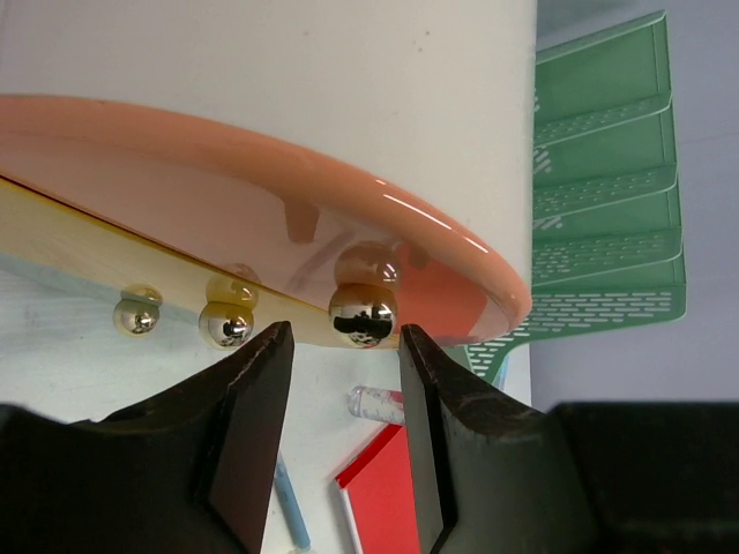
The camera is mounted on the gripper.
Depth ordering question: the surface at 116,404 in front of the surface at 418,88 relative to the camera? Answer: no
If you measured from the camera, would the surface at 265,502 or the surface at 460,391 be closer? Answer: the surface at 460,391
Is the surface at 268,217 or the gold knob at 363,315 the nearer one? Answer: the surface at 268,217
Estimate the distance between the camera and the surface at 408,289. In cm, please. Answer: about 14.1 cm
